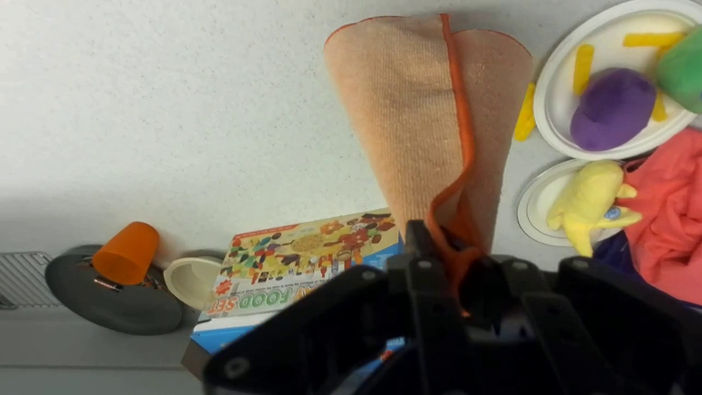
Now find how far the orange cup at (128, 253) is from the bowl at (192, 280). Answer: ~14.4 centimeters.
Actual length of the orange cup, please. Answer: ~10.1 centimeters.
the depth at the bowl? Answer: ~72.5 centimeters.
